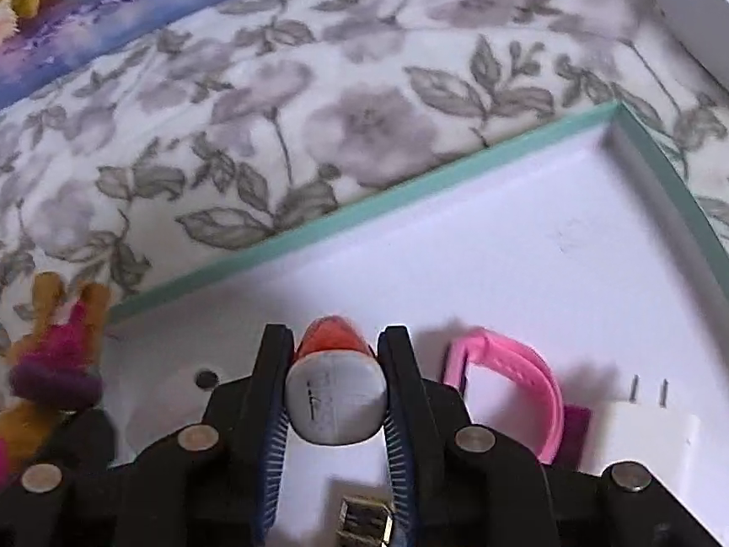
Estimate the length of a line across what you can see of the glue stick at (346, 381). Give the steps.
Actual size: about 2.0 cm
Opposite edges: (285, 381), (385, 381)
Size in pixels = 385 - 285 = 100 px
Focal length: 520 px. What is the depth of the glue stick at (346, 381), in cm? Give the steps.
Distance = focal length * actual size / size in pixels = 520 * 2.0 / 100 = 10.4 cm
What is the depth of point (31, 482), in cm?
6.2
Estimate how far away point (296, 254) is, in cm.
24.1
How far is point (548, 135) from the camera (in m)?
0.218
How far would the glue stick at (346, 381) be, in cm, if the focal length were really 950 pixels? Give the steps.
Distance = focal length * actual size / size in pixels = 950 * 2.0 / 100 = 19.0 cm
